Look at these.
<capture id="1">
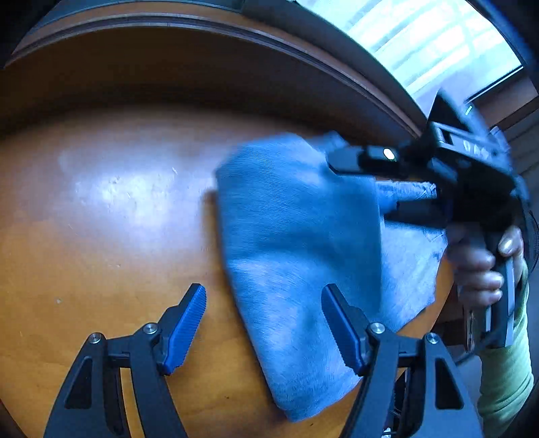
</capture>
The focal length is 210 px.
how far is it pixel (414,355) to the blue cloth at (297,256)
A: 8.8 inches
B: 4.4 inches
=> B
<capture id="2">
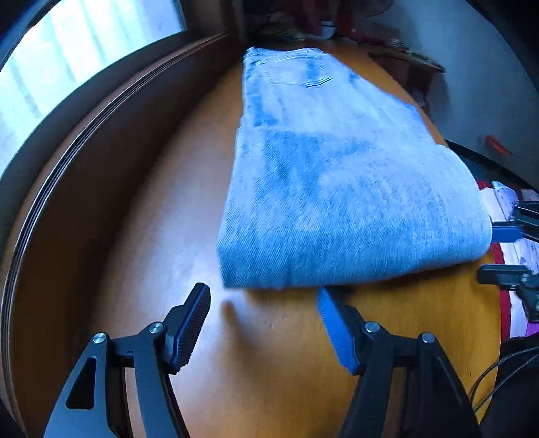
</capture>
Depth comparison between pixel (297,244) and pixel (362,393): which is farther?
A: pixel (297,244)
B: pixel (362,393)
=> A
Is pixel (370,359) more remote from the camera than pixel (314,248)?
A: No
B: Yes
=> A
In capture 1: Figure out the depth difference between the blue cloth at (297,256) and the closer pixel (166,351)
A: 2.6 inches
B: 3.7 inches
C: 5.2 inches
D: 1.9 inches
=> B
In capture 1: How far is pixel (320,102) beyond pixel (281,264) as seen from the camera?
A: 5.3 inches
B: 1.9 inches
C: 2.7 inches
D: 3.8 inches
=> A
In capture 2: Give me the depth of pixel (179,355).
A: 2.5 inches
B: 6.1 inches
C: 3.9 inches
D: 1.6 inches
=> A
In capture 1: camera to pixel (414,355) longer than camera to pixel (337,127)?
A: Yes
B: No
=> B
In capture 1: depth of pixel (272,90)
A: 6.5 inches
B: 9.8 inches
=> B
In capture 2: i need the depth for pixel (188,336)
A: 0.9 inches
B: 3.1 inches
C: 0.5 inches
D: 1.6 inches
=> B
